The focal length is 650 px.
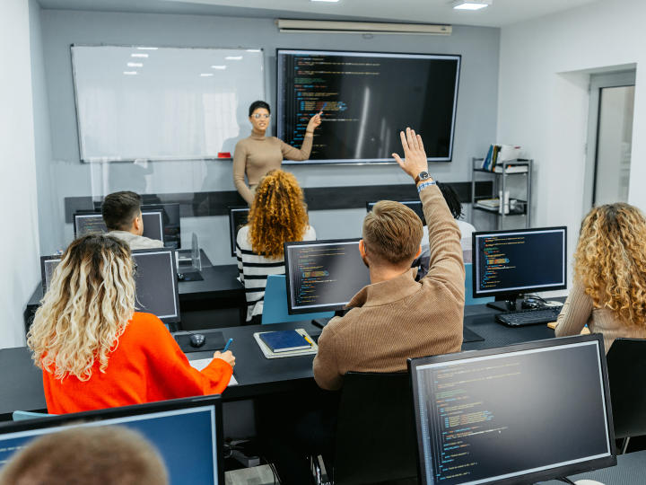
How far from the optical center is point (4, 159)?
3299mm

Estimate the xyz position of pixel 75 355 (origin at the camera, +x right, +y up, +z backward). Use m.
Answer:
(-0.62, -0.28, -1.67)

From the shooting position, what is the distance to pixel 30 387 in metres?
2.22

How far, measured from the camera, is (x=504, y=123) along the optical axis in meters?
6.29

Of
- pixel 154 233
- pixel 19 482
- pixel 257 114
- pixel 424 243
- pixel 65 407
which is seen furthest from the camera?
pixel 257 114

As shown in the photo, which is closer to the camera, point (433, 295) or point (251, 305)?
point (433, 295)

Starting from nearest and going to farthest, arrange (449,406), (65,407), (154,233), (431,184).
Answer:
1. (449,406)
2. (65,407)
3. (431,184)
4. (154,233)

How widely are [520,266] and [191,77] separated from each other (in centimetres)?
357

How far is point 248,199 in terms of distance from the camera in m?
5.32

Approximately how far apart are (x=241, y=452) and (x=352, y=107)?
3779 millimetres

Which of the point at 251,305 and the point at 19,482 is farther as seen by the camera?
the point at 251,305

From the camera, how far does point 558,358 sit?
4.65ft

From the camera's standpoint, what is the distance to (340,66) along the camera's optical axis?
19.0 feet

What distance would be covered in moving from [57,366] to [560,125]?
16.1ft

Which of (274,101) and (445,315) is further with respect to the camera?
(274,101)

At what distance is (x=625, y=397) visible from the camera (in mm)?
2047

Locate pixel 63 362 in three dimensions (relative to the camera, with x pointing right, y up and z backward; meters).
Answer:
(-0.66, -0.30, -1.67)

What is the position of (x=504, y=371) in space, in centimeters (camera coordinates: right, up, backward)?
(39, -27, -137)

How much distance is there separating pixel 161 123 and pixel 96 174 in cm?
69

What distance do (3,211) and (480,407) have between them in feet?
8.77

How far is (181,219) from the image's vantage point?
18.9 feet

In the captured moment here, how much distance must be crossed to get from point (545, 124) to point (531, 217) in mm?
871

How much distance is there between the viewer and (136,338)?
68.7 inches
